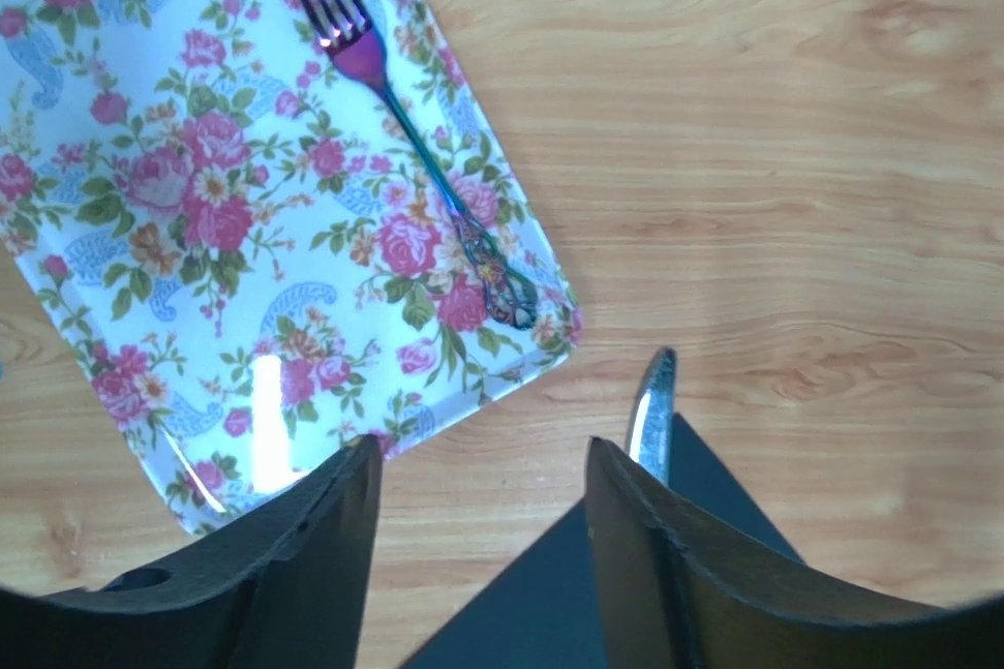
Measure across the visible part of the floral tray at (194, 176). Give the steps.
Real size ≈ 21.5 cm
Edge pixels: (28, 279), (445, 44)
Size in pixels = √((445 - 28)² + (279 - 44)²) = 479 px
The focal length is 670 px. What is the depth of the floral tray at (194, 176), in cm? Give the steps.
Distance = focal length · real size / size in pixels = 670 · 21.5 / 479 = 30.1 cm
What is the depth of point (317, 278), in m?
0.321
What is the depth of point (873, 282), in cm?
35.7
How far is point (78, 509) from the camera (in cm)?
31.8
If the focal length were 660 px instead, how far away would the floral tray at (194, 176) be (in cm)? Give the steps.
Distance = focal length · real size / size in pixels = 660 · 21.5 / 479 = 29.6 cm
